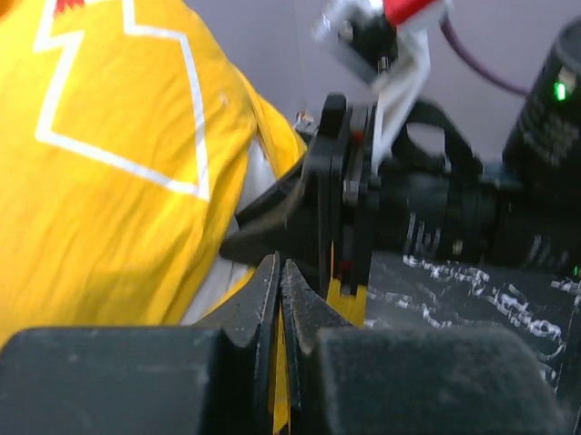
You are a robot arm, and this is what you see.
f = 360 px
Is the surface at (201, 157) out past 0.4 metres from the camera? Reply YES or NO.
NO
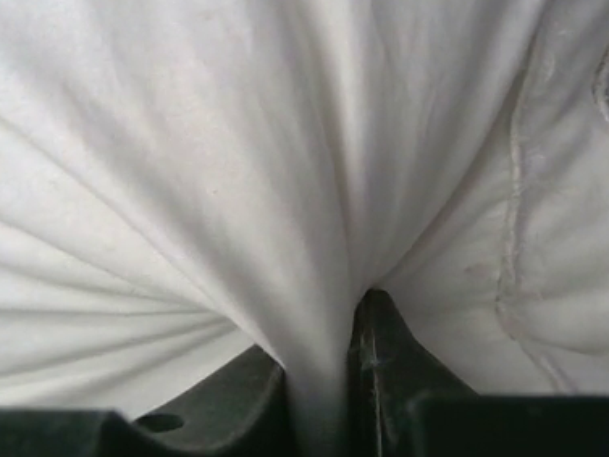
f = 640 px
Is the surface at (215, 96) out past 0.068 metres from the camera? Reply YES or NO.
YES
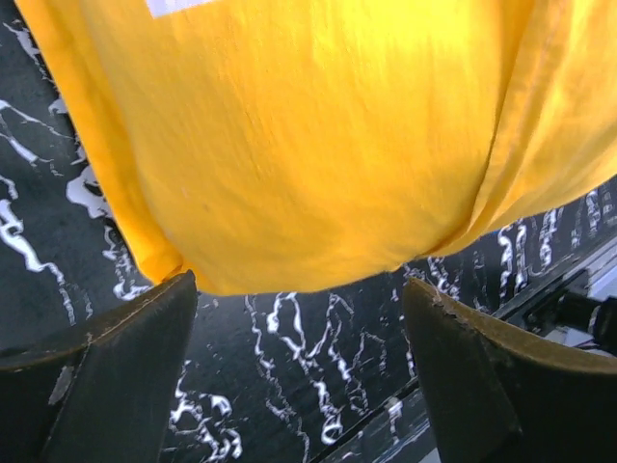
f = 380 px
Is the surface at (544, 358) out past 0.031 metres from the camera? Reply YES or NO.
YES
